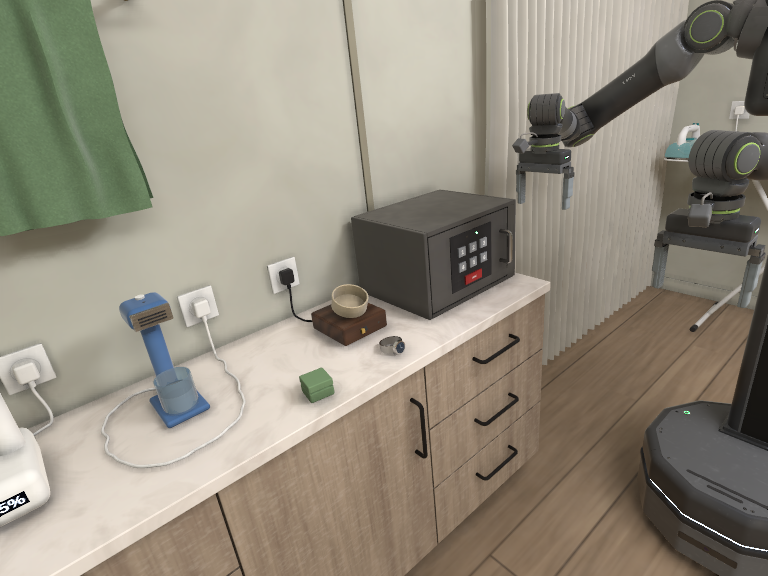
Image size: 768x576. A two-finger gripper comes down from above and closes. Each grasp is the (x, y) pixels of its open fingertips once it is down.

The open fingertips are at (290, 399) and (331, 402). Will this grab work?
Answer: No

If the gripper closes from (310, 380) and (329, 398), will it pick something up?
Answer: Yes

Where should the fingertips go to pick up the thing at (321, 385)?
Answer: [[298, 388], [337, 392]]

